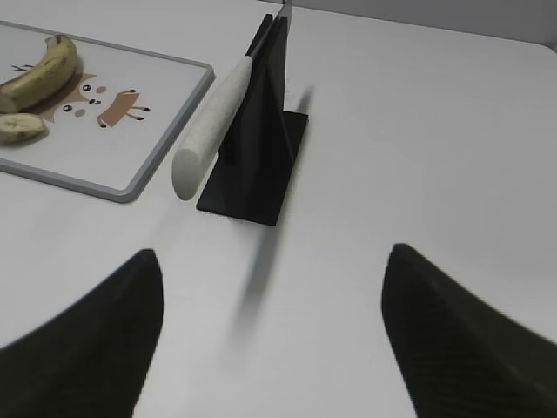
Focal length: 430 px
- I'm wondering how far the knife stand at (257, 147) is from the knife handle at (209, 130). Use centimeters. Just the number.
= 12.4
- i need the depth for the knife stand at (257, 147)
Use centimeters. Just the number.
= 39.2
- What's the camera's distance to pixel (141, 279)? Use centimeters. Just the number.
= 10.0
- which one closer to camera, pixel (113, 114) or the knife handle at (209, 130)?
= knife handle at (209, 130)
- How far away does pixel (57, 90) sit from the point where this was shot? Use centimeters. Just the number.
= 51.5
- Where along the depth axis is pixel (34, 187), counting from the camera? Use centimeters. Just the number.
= 42.9
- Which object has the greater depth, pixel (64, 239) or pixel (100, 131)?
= pixel (100, 131)
